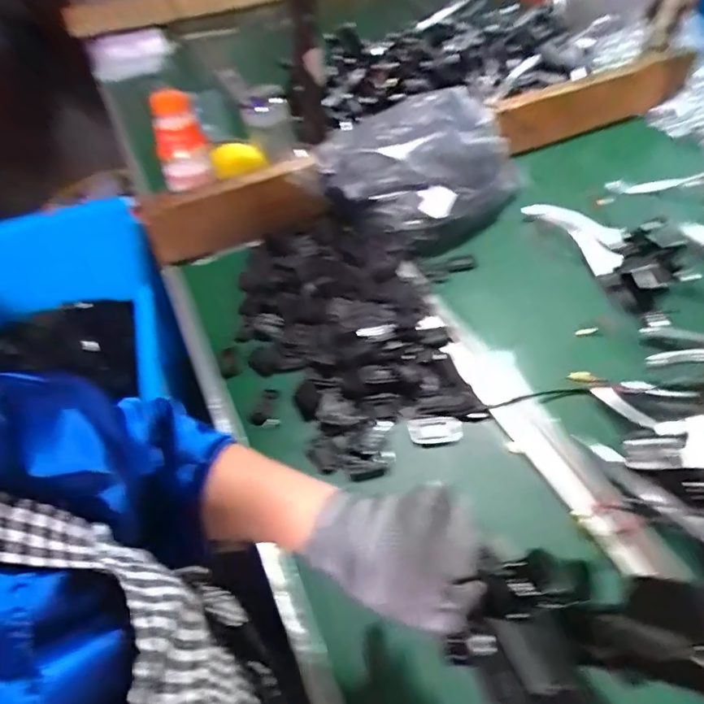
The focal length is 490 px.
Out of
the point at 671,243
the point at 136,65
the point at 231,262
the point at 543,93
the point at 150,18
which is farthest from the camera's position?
the point at 150,18

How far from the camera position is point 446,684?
0.356m

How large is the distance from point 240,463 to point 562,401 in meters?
0.343

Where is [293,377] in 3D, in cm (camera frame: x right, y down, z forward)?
(-6.7, 2.9, 54.9)

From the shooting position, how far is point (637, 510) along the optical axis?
1.405 ft

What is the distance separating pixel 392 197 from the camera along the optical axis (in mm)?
647

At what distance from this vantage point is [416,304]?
598mm

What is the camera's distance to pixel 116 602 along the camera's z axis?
0.751 ft

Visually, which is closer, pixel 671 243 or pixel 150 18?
pixel 671 243

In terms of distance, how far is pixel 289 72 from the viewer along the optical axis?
115.8 centimetres

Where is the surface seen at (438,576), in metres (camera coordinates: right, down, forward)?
(0.047, 0.121, 0.262)

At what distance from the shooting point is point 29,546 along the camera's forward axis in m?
0.211

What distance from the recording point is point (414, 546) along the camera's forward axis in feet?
0.888

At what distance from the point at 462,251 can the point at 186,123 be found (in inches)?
16.25

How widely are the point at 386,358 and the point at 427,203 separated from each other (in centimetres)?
24.2

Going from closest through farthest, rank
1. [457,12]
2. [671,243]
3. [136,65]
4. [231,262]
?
[671,243] < [231,262] < [457,12] < [136,65]

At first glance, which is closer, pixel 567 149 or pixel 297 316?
pixel 297 316

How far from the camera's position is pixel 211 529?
360 millimetres

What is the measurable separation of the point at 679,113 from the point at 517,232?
1.597 feet

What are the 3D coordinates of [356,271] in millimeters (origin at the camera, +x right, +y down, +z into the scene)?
(6, -105, 641)

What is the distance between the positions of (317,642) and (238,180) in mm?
567

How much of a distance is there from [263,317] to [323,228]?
16.3 cm

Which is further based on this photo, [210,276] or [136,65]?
[136,65]
